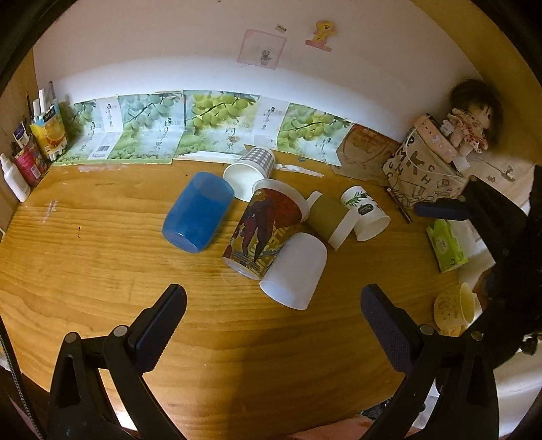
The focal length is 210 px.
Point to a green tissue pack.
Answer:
[447,245]

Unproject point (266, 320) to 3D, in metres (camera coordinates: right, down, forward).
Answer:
(-0.006, 0.125, 0.258)

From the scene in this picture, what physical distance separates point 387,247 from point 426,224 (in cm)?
22.1

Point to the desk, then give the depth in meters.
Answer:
(102, 271), 0.220 meters

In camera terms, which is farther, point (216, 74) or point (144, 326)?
point (216, 74)

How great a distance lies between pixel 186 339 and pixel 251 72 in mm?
439

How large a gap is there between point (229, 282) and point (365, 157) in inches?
18.58

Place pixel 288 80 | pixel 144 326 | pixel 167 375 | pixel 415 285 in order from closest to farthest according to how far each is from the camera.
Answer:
pixel 144 326 < pixel 167 375 < pixel 288 80 < pixel 415 285

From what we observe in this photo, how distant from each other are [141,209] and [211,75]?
270 mm

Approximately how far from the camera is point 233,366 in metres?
0.21

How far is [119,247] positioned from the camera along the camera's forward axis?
246 mm

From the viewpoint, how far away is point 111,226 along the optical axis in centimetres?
25.6

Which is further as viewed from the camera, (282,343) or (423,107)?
(423,107)

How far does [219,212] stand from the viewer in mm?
279

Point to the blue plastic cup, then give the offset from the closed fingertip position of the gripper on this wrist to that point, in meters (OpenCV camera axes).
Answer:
(198, 212), offset (-0.093, -0.053, 0.124)

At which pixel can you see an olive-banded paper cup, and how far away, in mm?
[330,220], 302 mm

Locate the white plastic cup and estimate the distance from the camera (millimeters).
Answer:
[295, 271], 248 millimeters

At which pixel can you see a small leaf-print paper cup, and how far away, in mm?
(368, 213), 327 mm

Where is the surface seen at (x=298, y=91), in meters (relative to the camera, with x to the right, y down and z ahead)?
(0.053, -0.264, 0.346)

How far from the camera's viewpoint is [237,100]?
35.5cm

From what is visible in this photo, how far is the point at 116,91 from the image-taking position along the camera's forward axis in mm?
270

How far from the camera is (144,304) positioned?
8.74 inches

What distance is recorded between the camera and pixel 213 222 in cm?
26.9
